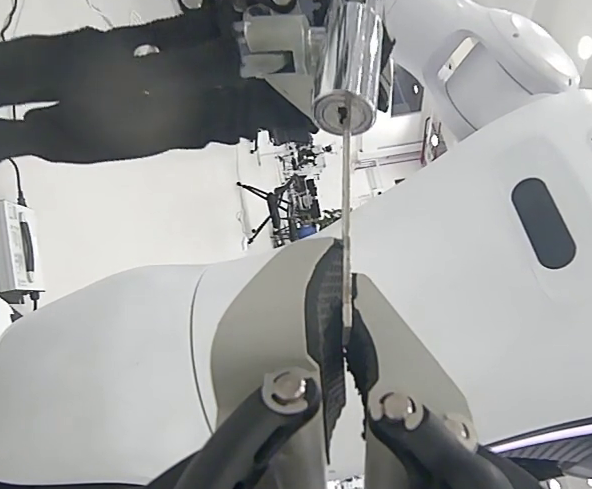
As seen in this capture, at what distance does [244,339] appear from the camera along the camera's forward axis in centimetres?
9.9

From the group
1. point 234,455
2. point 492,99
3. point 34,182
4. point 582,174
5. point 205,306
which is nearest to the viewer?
point 234,455

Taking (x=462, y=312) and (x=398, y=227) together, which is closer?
(x=462, y=312)

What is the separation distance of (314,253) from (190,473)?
60mm

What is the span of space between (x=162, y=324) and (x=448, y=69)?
1.206 ft

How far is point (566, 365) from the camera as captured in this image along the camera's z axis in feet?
0.866

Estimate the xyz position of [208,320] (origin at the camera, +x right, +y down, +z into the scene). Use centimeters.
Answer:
(-6.6, 5.8, 37.0)

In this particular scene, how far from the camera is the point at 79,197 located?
1.829m

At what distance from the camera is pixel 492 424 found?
0.292 meters

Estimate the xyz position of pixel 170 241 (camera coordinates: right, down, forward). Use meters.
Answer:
(-0.675, -0.013, 2.681)

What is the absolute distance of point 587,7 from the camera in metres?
4.811

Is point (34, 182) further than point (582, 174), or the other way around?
point (34, 182)

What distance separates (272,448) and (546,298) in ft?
0.830

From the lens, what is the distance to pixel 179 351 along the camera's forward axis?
36.2 cm

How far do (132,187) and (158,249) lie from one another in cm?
33.9

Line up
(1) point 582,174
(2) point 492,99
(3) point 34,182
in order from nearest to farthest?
(1) point 582,174 → (2) point 492,99 → (3) point 34,182

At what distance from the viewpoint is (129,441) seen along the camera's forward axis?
0.352 meters

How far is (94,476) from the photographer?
0.356 metres

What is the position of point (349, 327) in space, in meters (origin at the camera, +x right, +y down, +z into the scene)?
(0.013, 0.020, 0.112)

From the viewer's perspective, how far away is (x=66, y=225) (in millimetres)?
1698

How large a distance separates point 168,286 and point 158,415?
10.5 cm

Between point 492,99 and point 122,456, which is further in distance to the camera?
point 492,99

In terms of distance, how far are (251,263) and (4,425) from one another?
9.10 inches
